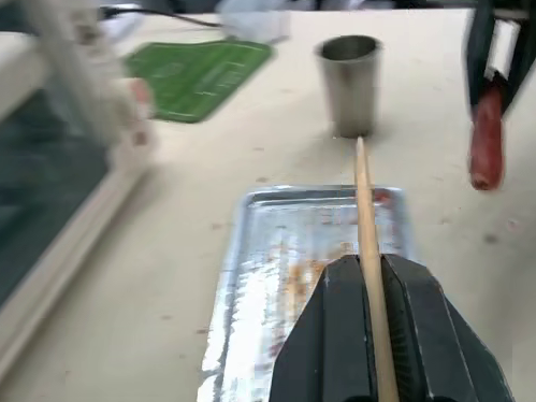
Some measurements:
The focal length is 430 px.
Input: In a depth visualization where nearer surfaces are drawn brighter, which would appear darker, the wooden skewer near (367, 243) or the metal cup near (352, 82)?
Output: the metal cup
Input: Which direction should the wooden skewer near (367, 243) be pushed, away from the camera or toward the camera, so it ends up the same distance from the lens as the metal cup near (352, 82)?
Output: away from the camera
